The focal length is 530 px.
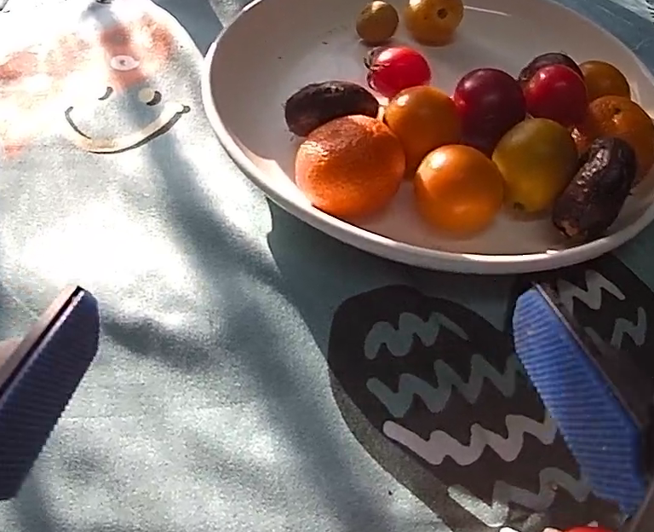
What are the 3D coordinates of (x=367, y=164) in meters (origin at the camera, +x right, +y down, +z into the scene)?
(0.016, -0.039, 0.199)

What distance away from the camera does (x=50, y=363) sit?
9.1 cm

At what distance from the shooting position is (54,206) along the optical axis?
22.5 cm

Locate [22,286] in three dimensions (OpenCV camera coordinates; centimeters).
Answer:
(-12.9, 1.5, 19.8)

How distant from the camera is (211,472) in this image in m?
0.167

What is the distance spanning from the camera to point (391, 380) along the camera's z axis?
0.188 m

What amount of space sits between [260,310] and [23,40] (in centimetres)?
26.5

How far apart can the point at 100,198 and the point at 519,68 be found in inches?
10.20

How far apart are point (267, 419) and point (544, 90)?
18.1cm

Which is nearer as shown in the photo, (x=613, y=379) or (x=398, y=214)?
(x=613, y=379)

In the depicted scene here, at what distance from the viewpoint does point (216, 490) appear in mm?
164

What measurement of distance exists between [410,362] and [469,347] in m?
0.025

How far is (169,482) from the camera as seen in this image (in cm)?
16.3

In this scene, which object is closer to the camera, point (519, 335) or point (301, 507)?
point (519, 335)

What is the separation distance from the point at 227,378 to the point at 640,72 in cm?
27.9

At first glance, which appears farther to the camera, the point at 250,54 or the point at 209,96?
the point at 250,54

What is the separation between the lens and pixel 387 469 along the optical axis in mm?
172

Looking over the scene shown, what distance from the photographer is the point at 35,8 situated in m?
0.335

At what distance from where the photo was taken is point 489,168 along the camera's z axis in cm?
20.2

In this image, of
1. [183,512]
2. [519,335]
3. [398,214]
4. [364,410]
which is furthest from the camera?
[398,214]

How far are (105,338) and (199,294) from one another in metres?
0.042

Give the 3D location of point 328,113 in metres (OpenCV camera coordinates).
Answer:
(0.001, -0.065, 0.220)

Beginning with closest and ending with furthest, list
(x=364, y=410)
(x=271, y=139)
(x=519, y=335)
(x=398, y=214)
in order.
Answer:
(x=519, y=335), (x=364, y=410), (x=398, y=214), (x=271, y=139)
